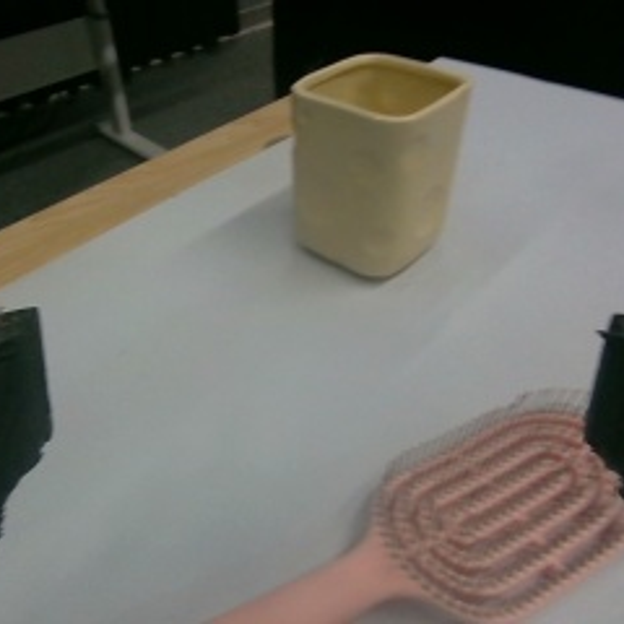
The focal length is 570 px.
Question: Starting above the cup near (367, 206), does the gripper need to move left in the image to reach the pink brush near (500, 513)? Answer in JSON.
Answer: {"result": "no"}

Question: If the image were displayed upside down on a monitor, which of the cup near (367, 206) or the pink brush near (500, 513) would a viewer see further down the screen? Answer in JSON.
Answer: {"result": "the cup"}

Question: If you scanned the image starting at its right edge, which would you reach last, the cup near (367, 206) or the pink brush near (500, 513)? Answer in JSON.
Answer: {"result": "the cup"}

